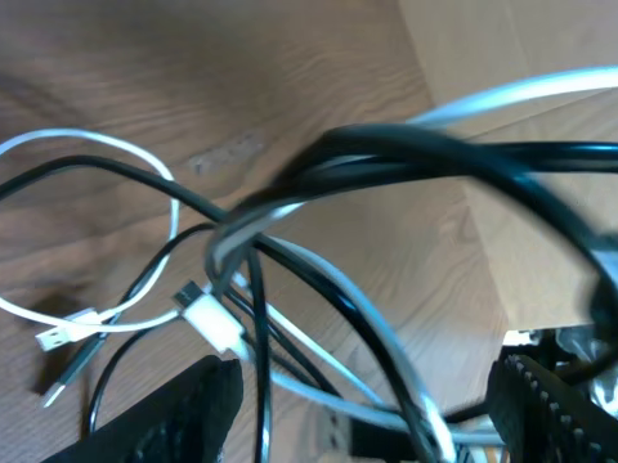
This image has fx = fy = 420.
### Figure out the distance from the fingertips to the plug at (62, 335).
roughly 21.3 centimeters

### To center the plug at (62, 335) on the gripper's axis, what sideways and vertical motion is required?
left by 16.6 centimeters, then down by 7.8 centimeters

